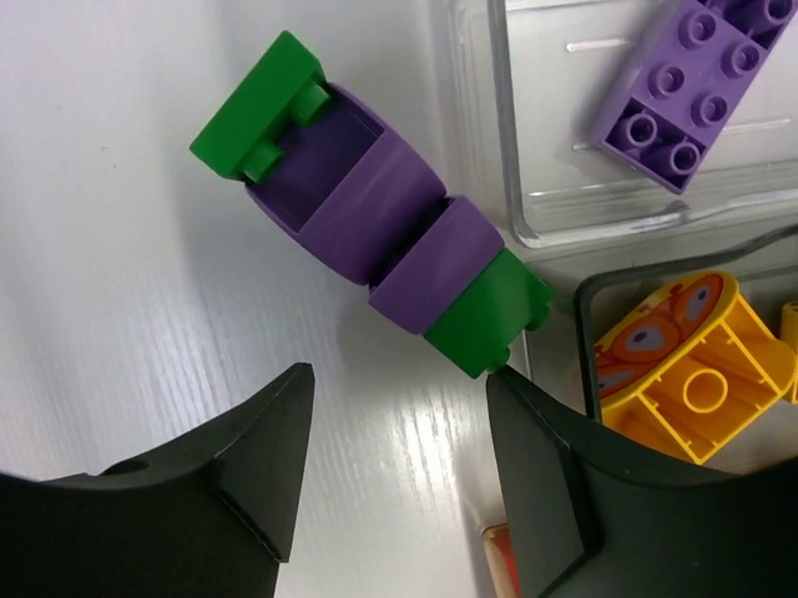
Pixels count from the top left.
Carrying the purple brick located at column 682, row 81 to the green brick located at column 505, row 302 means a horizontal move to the left in the frame.
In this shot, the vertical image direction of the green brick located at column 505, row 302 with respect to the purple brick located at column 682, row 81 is down.
